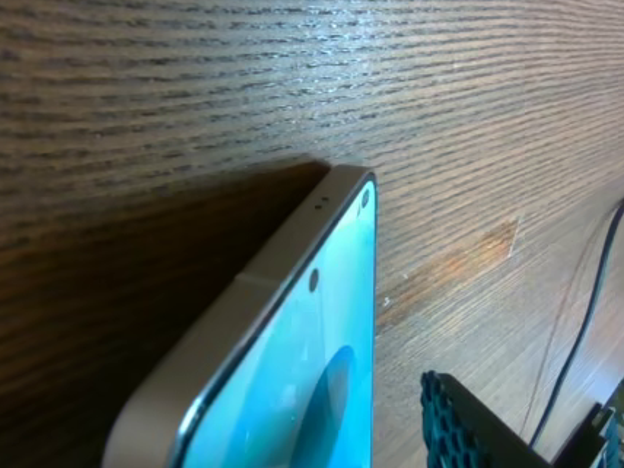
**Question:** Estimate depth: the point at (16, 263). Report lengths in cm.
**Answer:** Approximately 6.3 cm.

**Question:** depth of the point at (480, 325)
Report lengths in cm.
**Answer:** About 18.3 cm.

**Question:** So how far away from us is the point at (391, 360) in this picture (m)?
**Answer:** Roughly 0.143 m.

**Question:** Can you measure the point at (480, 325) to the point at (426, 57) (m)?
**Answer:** Just about 0.117 m.

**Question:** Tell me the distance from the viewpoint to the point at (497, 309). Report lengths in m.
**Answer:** 0.191 m, roughly.

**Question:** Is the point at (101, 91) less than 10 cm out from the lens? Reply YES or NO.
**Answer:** YES

